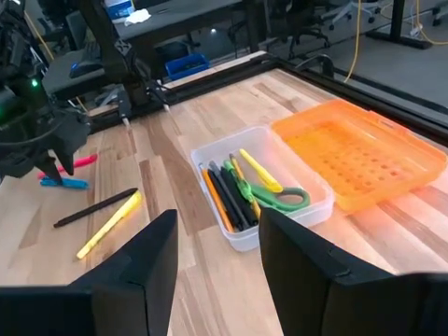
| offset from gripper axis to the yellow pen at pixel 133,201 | Left: 10 centimeters; down: 16 centimeters. |
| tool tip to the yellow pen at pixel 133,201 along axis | 33 centimeters. |
